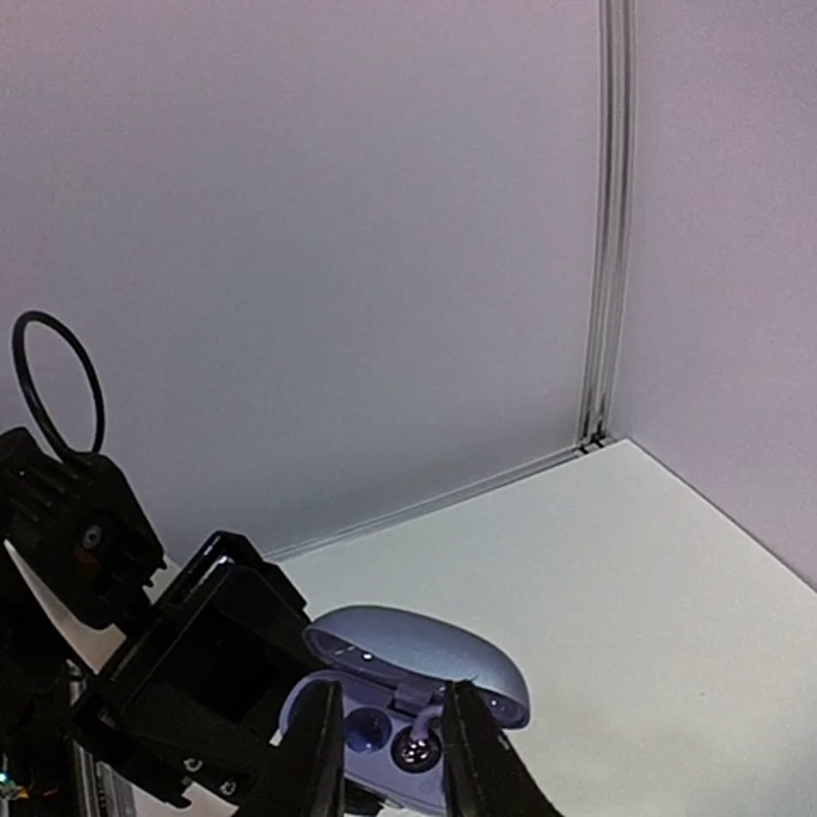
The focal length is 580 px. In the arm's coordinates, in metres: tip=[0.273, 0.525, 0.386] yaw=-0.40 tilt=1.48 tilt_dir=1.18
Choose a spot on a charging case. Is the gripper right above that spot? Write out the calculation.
Charging case: at (392, 659)
Spot straight below the gripper: (409, 802)
Offset right in the picture ≈ -0.002 m
Offset up in the picture ≈ 0.027 m
Picture right, in the arm's axes = (cos(yaw), sin(yaw)) = (cos(-0.40), sin(-0.40)) = (0.921, -0.389)
Picture up, in the arm's axes = (-sin(yaw), cos(yaw)) = (0.389, 0.921)
Move = offset right × picture right + offset up × picture up = -0.002 × (0.921, -0.389) + 0.027 × (0.389, 0.921) = (0.009, 0.026) m
Goal = tip + move = (0.273, 0.525) + (0.009, 0.026) = (0.282, 0.551) m
Distance to move = √(0.009² + 0.026²) = 0.028 m
Lined up (within 0.02 m)? 0.028 ≥ 0.02, so no
